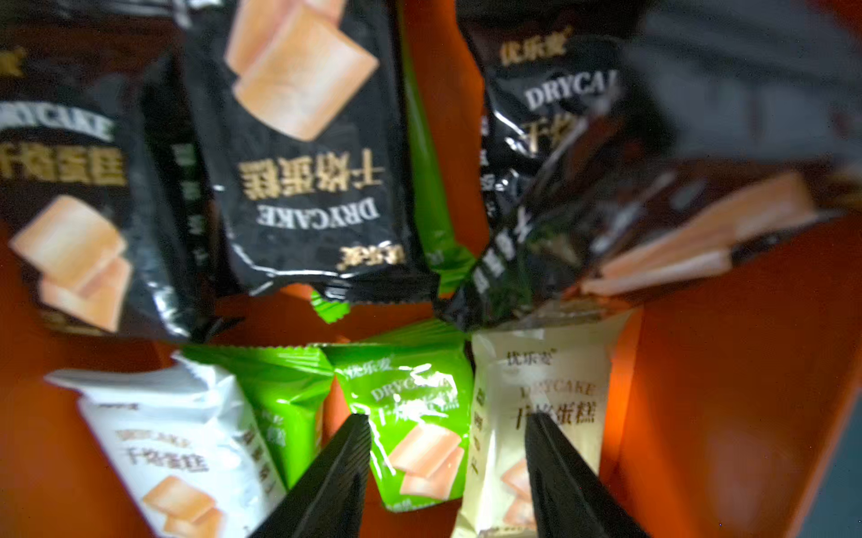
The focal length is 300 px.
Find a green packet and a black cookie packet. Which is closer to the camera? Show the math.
Green packet: pixel (408, 387), depth: about 10.5 cm
Black cookie packet: pixel (294, 71), depth: about 6.4 cm
Depths: 6.4 < 10.5
Closer to the camera: black cookie packet
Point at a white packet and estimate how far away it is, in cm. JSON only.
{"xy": [172, 421], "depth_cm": 8.7}
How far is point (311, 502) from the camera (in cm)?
6.8
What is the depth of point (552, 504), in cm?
6.3
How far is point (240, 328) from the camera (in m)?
0.114
